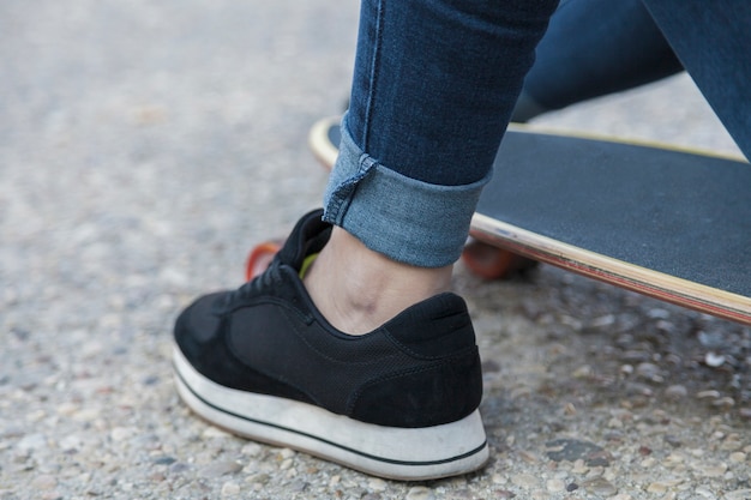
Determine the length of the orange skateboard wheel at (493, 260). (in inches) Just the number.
2.9
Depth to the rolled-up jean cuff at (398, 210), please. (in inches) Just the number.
35.6
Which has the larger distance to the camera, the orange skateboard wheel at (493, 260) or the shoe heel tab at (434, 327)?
orange skateboard wheel
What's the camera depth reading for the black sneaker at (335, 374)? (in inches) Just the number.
38.2
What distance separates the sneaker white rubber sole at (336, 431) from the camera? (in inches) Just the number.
39.0
